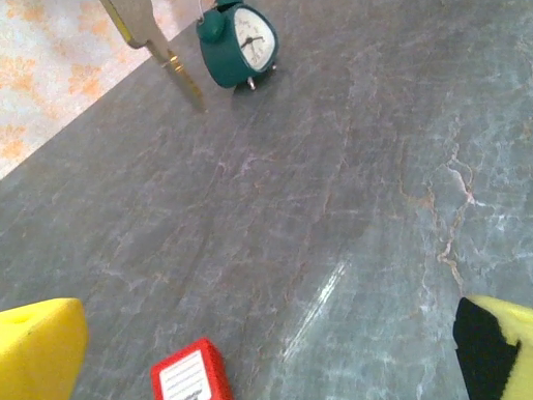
Aligning with the red padlock near 187,387. Lateral correction? Vertical correction (m)? Answer in a sentence.
The horizontal and vertical correction to target the red padlock near 187,387 is 0.043m to the left and 0.133m down.
If we only count the gripper's forward direction, how far is the red padlock near 187,387 from the fingertips (m)? Answer in a sentence.
The forward distance from the fingertips along the tool axis to the red padlock near 187,387 is 0.078m.
